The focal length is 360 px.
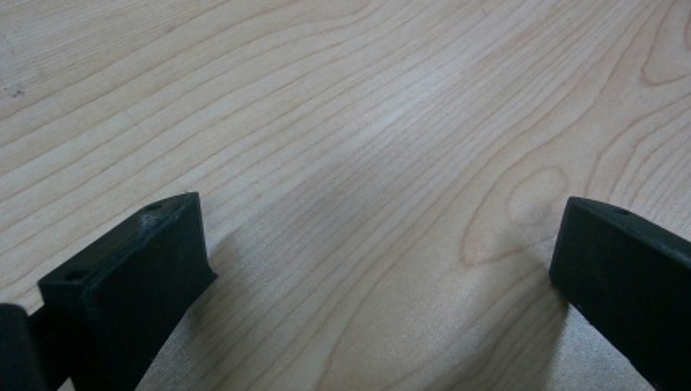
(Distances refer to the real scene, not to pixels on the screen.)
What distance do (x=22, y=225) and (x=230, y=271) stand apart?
0.063 metres

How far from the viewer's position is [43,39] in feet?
0.432

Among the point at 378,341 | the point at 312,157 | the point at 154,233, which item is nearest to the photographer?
the point at 154,233

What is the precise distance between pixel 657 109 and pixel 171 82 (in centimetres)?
16.8

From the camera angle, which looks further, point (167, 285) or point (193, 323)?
point (193, 323)

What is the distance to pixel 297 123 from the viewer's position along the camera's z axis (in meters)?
0.116

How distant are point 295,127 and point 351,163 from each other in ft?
0.074

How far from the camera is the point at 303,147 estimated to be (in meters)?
0.113

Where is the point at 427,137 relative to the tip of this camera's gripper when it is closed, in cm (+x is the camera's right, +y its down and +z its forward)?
(1.7, -2.6, 0.1)

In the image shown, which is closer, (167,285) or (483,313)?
(167,285)

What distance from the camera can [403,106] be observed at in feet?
0.392

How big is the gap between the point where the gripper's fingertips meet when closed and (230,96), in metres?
0.065

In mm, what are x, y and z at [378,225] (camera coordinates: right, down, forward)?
(10, 9, 102)

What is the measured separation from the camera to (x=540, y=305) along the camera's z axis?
9.3 cm

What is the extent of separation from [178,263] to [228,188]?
1.46 inches

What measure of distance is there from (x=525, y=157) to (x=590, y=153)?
0.022 meters

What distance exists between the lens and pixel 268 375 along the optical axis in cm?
8.6

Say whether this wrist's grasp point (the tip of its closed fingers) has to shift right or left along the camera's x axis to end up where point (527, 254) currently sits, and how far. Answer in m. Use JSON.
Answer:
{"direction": "right", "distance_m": 0.041}

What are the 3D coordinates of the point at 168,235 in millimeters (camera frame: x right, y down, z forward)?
(-35, 8, 70)

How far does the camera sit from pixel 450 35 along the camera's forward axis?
0.134 m

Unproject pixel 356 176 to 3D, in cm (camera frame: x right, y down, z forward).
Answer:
(0.3, -0.6, 10.8)

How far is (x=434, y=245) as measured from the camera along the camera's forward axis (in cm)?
10.0

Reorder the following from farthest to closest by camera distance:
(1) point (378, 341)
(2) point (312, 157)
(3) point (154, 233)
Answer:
(2) point (312, 157) → (1) point (378, 341) → (3) point (154, 233)

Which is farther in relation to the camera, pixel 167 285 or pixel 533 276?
pixel 533 276

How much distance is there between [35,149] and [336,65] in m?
0.102

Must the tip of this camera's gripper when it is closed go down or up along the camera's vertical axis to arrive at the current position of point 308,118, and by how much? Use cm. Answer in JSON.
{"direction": "up", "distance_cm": 3.3}

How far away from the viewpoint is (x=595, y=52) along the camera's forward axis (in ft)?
0.427
